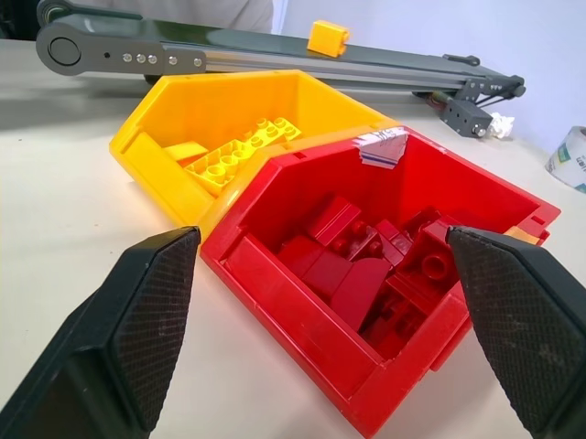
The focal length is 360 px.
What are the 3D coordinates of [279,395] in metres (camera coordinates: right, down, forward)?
(-0.004, 0.080, 0.165)

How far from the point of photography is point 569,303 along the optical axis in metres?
0.06

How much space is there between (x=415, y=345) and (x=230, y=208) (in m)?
0.11

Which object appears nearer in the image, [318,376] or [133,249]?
[133,249]

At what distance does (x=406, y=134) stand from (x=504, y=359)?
0.21 metres

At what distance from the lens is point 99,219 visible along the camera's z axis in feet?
0.74

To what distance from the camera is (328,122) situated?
1.018 ft

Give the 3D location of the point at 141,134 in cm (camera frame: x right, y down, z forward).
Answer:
(-9.6, -5.6, 23.6)

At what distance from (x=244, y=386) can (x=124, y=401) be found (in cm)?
11.1

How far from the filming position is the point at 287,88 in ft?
1.06

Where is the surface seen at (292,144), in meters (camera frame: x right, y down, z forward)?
(0.002, -0.043, 0.207)

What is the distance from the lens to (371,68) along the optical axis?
0.49 meters

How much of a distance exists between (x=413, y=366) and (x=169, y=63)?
325 mm

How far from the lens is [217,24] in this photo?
32.11 inches

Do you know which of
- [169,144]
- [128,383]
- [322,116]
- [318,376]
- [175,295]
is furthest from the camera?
[322,116]

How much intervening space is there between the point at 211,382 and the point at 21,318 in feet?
0.31

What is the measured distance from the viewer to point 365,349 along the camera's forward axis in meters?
0.14

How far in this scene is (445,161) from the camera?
24.9 cm

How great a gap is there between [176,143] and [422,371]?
21.9 centimetres

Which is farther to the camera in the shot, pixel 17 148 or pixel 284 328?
pixel 17 148

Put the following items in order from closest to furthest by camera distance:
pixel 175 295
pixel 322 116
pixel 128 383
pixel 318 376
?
pixel 128 383 → pixel 175 295 → pixel 318 376 → pixel 322 116

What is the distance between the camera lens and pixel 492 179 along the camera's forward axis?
0.766 ft

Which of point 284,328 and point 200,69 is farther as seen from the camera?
point 200,69
